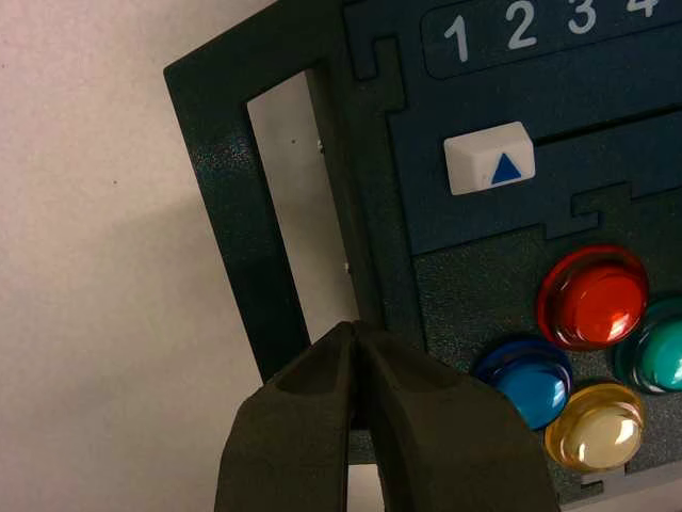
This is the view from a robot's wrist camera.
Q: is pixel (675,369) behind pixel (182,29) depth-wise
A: No
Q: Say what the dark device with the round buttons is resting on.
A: The dark device is resting on a pale, flat surface.
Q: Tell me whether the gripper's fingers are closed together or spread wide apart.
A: The gripper's fingers are closed together at the tips.
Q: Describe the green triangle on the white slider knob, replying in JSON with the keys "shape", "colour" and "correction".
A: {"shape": "triangle", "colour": "blue", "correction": "The triangle on the white knob is blue, not green."}
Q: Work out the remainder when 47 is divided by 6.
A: The remainder is 5.
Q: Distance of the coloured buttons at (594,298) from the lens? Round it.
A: Approximately 0.13 m
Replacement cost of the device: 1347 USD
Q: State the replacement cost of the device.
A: 1347 USD
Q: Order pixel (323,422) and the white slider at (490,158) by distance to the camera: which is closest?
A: Pixel (323,422)
